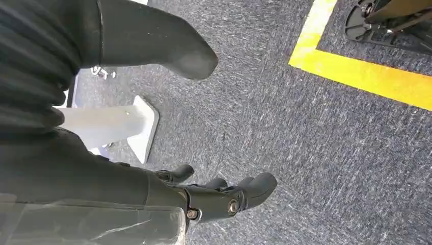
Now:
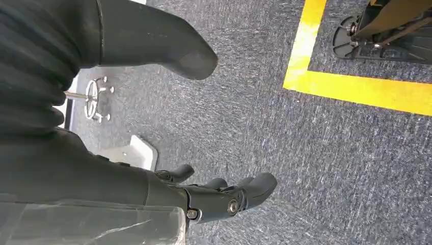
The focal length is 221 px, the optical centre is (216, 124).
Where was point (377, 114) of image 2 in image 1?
[376, 101]
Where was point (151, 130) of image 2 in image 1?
[154, 92]
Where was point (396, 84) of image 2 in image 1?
[400, 74]
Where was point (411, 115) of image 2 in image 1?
[409, 106]
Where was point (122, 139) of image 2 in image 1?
[126, 98]
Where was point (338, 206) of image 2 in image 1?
[322, 185]
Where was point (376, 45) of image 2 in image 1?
[388, 31]
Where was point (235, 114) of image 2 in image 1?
[237, 85]
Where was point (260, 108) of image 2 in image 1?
[263, 82]
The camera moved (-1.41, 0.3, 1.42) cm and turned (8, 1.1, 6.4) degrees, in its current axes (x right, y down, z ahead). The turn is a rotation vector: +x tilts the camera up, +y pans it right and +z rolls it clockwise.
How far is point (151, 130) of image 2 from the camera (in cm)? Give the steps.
In image 1: (154, 92)
Lens distortion: small
With the camera's turn undone = (154, 92) rotated by (-8, -1.1, -6.4) degrees = (148, 130)
Parallax in x = 148 - 151 = -3 px, too small to triangulate
Depth ≈ 119.6 cm
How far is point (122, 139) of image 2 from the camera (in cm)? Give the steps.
In image 1: (126, 98)
Lens distortion: small
With the camera's turn undone = (126, 98) rotated by (-8, -1.1, -6.4) degrees = (121, 139)
Parallax in x = 121 - 122 = -1 px, too small to triangulate
Depth ≈ 145.4 cm
